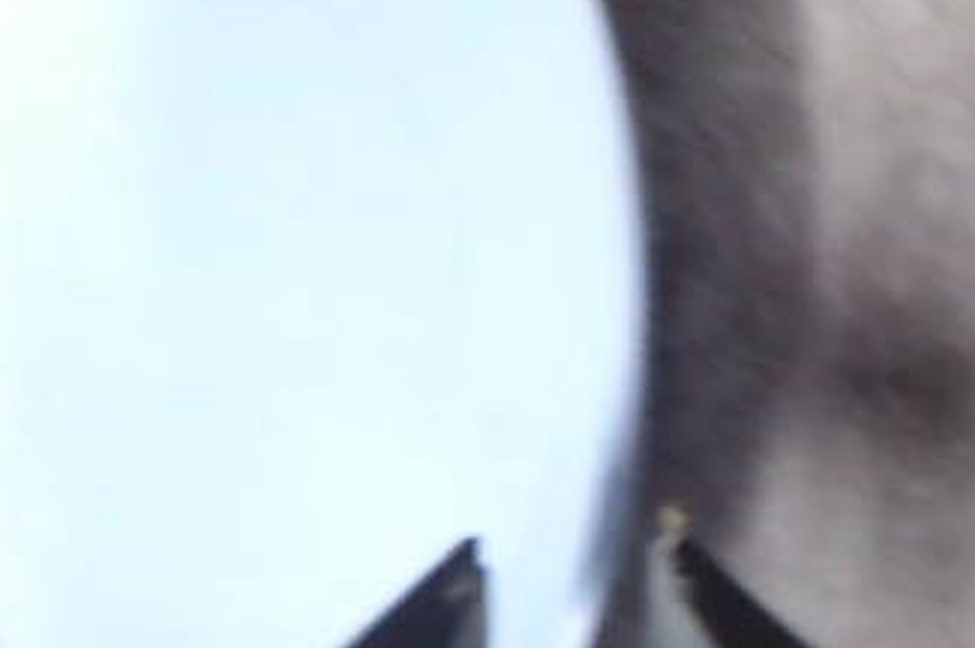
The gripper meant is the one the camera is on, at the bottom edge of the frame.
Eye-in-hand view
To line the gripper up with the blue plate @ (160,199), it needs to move 6.5 cm left.
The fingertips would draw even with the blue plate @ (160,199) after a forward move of 10.0 cm.
